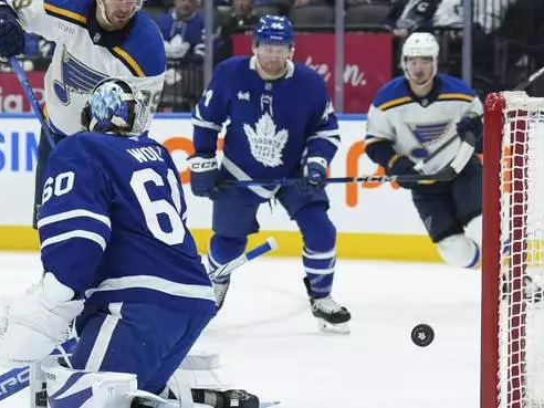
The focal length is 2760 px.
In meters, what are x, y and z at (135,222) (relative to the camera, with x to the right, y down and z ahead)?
(-0.27, 0.04, 5.40)

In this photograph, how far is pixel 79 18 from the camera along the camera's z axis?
7.82 metres

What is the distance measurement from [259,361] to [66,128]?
981mm

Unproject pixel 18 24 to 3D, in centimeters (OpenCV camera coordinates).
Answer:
(-71, -50, 774)

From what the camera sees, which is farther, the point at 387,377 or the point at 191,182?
the point at 191,182

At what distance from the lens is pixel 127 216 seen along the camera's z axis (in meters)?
5.38

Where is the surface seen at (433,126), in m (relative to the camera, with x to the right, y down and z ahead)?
(0.63, -0.30, 10.67)

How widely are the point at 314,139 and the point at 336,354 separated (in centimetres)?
109

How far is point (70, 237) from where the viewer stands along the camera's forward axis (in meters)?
5.11

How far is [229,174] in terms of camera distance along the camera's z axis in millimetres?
9827

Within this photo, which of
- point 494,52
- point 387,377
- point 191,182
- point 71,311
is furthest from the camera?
point 494,52

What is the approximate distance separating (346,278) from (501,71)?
1626 millimetres

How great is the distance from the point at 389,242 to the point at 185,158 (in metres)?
1.11

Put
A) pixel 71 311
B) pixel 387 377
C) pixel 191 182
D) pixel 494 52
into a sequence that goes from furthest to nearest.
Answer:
pixel 494 52 > pixel 191 182 > pixel 387 377 > pixel 71 311

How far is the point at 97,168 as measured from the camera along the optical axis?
17.4 feet

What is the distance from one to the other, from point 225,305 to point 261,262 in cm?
250

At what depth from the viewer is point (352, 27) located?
13.7m

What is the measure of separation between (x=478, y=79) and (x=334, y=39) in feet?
2.60

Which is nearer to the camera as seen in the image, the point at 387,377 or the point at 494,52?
the point at 387,377

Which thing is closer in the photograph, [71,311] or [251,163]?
[71,311]

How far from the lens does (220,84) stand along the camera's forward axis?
9.61 meters

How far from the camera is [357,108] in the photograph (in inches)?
543

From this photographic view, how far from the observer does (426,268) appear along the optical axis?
13024mm
